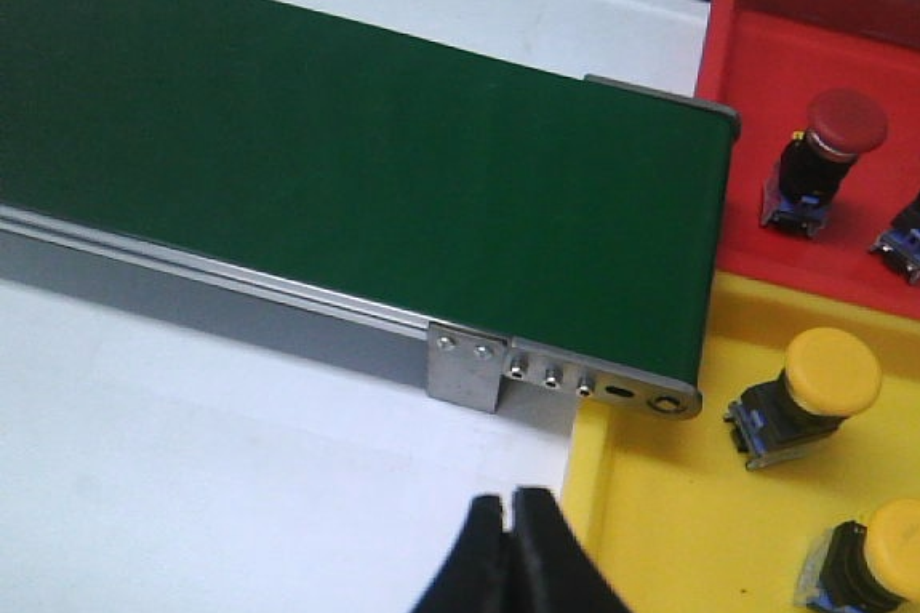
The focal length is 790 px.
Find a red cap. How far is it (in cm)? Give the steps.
Location: (848, 120)
Endpoints: (820, 92), (876, 148)
Span in pixels = sqrt((876 - 820)^2 + (148 - 92)^2) = 79 px
Physical span ≈ 3.7 cm
Distance from the camera = focal length * physical span / span in pixels = 790 * 3.7 / 79 = 37.0 cm
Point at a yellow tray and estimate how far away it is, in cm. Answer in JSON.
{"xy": [701, 540], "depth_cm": 34.6}
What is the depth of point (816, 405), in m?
0.304
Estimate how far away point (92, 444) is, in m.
0.345
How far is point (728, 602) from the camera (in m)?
0.333
